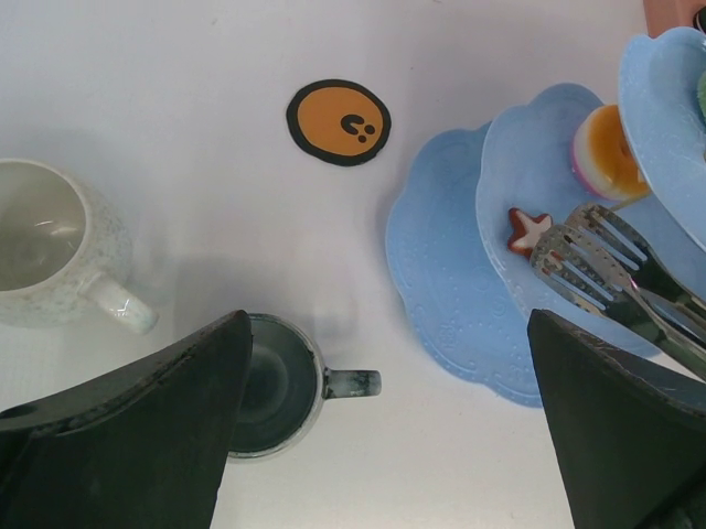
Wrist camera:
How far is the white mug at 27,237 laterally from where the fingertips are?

Roughly 0.240 m to the left.

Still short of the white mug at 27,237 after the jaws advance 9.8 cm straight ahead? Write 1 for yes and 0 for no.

1

